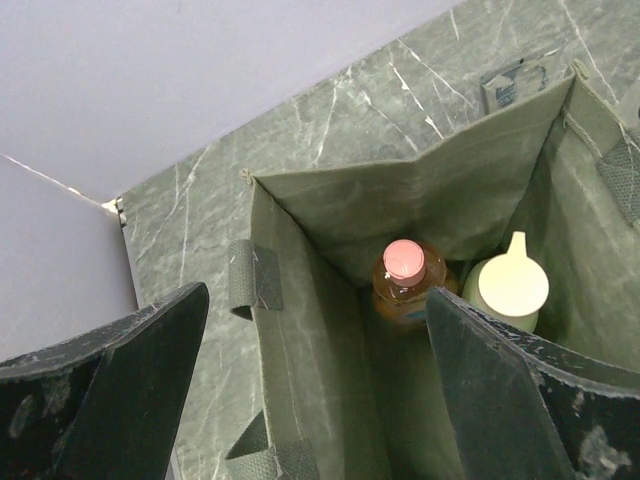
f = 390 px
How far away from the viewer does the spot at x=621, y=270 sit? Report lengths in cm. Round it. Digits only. 22
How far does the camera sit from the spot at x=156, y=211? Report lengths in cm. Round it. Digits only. 65
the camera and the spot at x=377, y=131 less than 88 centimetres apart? Yep
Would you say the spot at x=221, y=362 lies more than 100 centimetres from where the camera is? Nope
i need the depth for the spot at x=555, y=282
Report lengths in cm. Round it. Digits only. 33
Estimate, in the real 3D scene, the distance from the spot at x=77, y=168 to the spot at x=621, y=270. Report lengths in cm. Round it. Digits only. 68
